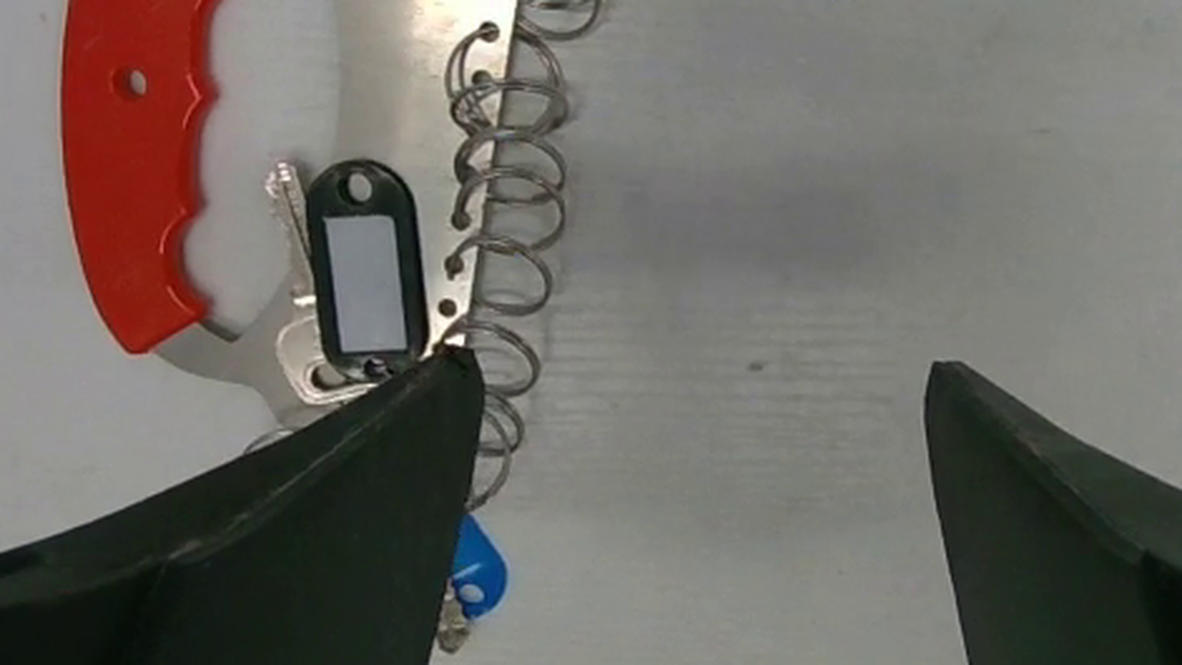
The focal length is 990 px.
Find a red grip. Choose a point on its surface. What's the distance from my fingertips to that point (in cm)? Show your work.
Where the fingertips would meet: at (696, 378), depth ≈ 14.9 cm
Red grip: at (136, 84), depth ≈ 20.7 cm
Ahead = object depth − fingertip depth = 20.7 − 14.9 = 5.8 cm
Right of the fingertips ≈ -12.1 cm
Down from the fingertips ≈ -5.5 cm
Total distance = √(ahead² + right² + down²) = √(5.8² + (-12.1)² + (-5.5)²) = 14.5 cm
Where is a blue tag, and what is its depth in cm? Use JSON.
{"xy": [475, 568], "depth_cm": 23.8}
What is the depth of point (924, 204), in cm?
21.8
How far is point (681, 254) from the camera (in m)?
0.22
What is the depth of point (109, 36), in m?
0.20
